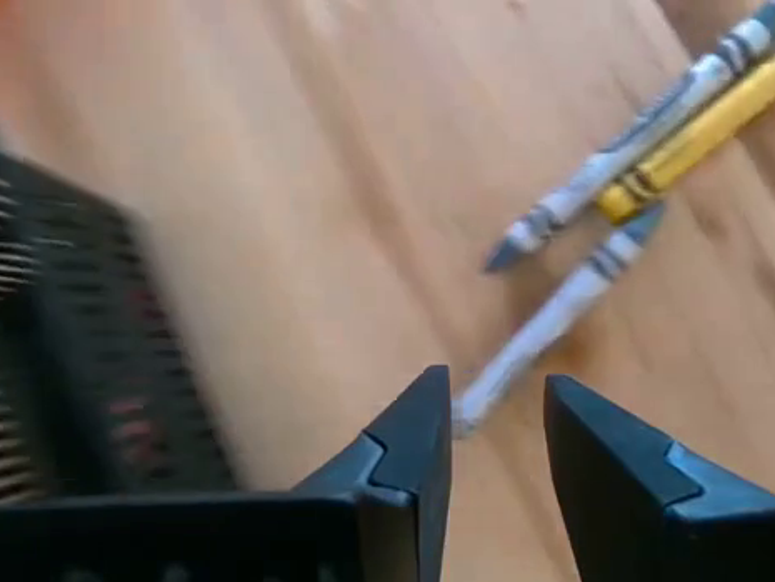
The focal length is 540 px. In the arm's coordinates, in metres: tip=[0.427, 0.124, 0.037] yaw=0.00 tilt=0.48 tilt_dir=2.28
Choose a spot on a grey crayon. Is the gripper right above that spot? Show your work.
Grey crayon: at (559, 317)
Where the gripper would land: (546, 368)
Offset right in the image ≈ 0.004 m
Offset up in the image ≈ 0.014 m
Image right, in the arm's axes = (cos(yaw), sin(yaw)) = (cos(0.00), sin(0.00)) = (1.000, 0.000)
Image up, in the arm's axes = (-sin(yaw), cos(yaw)) = (0.000, 1.000)
Move = offset right * image right + offset up * image up = 0.004 * (1.000, 0.000) + 0.014 * (0.000, 1.000) = (0.004, 0.014) m
New position = tip + move = (0.427, 0.124) + (0.004, 0.014) = (0.431, 0.138) m
Length of the move = sqrt(0.004^2 + 0.014^2) = 0.015 m
Lined up (within 0.02 m)? 0.015 < 0.02, so yes
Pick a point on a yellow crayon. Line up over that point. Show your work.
Yellow crayon: at (744, 100)
Where the gripper would land: (546, 368)
Offset right in the image ≈ 0.049 m
Offset up in the image ≈ 0.067 m
Image right, in the arm's axes = (cos(yaw), sin(yaw)) = (cos(0.00), sin(0.00)) = (1.000, 0.000)
Image up, in the arm's axes = (-sin(yaw), cos(yaw)) = (0.000, 1.000)
Move = offset right * image right + offset up * image up = 0.049 * (1.000, 0.000) + 0.067 * (0.000, 1.000) = (0.049, 0.067) m
New position = tip + move = (0.427, 0.124) + (0.049, 0.067) = (0.476, 0.191) m
Length of the move = sqrt(0.049^2 + 0.067^2) = 0.083 m
Lined up before the move (within 0.02 m)? 0.083 >= 0.02, so no
